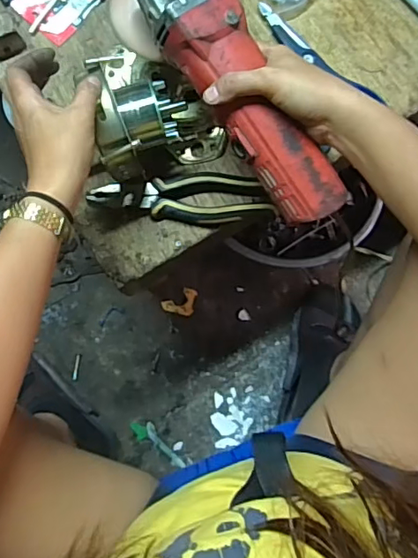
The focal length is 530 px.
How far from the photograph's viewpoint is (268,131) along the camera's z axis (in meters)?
0.413

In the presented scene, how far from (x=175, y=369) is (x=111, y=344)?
0.108 m

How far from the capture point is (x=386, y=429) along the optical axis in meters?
0.493

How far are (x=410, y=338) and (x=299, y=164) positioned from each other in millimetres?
175

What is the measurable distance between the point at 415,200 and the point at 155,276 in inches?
21.14

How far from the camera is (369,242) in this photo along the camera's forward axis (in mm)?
771

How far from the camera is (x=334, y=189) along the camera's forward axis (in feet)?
1.416

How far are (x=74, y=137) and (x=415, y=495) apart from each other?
40.7cm

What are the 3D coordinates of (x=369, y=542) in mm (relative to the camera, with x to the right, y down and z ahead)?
(73, 118, 279)

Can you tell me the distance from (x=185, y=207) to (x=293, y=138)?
0.503ft

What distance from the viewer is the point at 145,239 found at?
54.8 cm

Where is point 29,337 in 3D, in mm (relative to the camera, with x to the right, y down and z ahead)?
(-126, 38, 373)

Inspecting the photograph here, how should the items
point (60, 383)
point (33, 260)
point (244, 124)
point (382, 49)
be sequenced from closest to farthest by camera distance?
point (33, 260) → point (244, 124) → point (382, 49) → point (60, 383)

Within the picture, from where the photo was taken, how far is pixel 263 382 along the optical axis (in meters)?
0.860

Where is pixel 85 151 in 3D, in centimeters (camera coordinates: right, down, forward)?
(-10.0, -10.3, 40.4)

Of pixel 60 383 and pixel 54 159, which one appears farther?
pixel 60 383

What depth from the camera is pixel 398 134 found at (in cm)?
37.4

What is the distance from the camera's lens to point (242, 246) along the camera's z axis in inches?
30.60

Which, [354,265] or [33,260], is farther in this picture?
[354,265]

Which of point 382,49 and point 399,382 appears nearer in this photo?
point 399,382

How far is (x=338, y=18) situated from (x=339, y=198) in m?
0.286

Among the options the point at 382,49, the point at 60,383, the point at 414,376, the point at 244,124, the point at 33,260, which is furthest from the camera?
the point at 60,383

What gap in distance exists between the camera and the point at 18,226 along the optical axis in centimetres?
37.8
